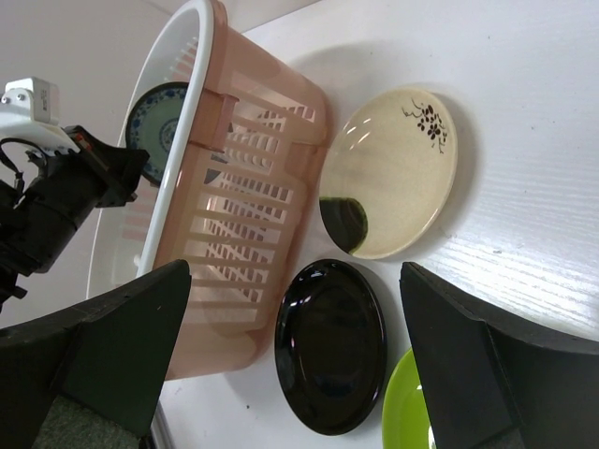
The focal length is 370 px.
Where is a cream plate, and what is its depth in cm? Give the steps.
Location: (391, 159)
Endpoints: (349, 252), (428, 93)
Span in the image = sqrt((428 - 349)^2 + (252 - 93)^2) = 178 px
Actual span ≈ 14.9 cm
Distance = focal length * actual span / span in the image = 370 * 14.9 / 178 = 31.0 cm
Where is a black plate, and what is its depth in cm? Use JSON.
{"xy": [329, 337], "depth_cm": 33.7}
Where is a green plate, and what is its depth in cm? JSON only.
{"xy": [406, 425], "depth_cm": 25.7}
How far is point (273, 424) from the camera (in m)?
0.388
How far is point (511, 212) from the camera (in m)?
0.237
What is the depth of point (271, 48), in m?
0.575
